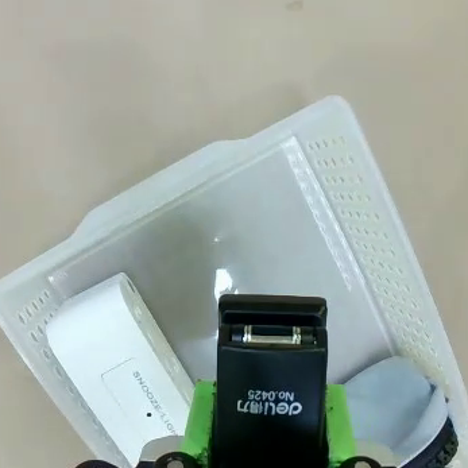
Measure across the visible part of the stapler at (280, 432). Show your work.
True size ≈ 2.8 cm
Edge pixels: (212, 431), (327, 434)
Apparent size = √((327 − 212)² + (434 − 431)²) = 115 px
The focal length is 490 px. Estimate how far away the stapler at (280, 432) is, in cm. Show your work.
Distance from the camera = focal length × true size ÷ apparent size = 490 × 2.8 ÷ 115 = 11.9 cm
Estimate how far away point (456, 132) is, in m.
0.334
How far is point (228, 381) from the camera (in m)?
0.112
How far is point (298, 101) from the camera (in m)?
0.311
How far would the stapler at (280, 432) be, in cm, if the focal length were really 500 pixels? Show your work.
Distance from the camera = focal length × true size ÷ apparent size = 500 × 2.8 ÷ 115 = 12.2 cm
